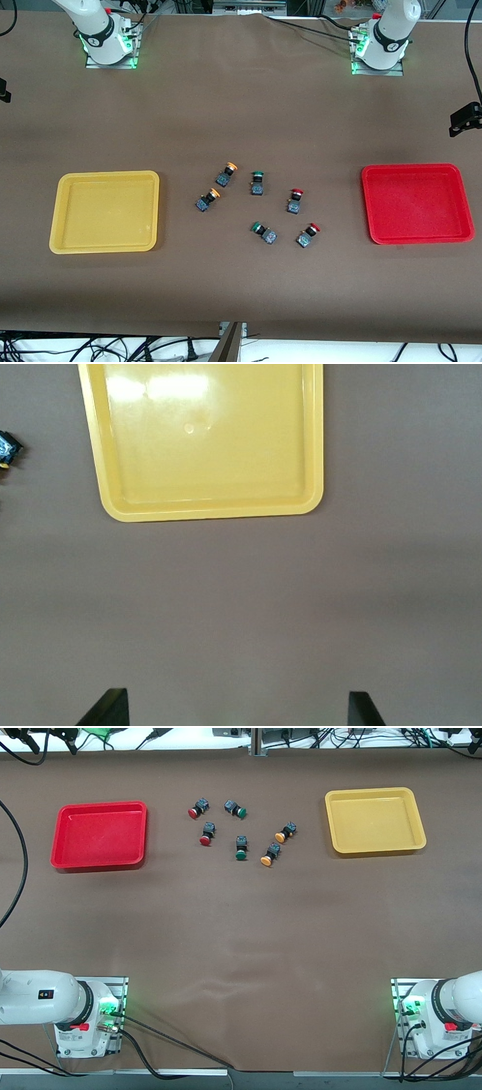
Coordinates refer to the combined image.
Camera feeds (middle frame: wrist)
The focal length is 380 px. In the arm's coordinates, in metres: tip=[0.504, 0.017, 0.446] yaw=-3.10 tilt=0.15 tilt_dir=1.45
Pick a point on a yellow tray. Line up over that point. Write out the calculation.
Yellow tray: at (206, 507)
Where the gripper would land: (263, 524)
Offset right in the picture: about -0.086 m
Offset up in the picture: about 0.031 m
Picture right, in the arm's axes = (cos(yaw), sin(yaw)) = (cos(-3.10), sin(-3.10)) = (-0.999, -0.042)
Picture up, in the arm's axes = (-sin(yaw), cos(yaw)) = (0.042, -0.999)
Move = offset right * picture right + offset up * picture up = -0.086 * (-0.999, -0.042) + 0.031 * (0.042, -0.999) = (0.087, -0.027) m
Target = tip + move = (0.504, 0.017) + (0.087, -0.027) = (0.591, -0.010) m
Length of the move = sqrt(0.087^2 + (-0.027)^2) = 0.091 m
Already lined up (within 0.02 m)? 0.091 >= 0.02, so no
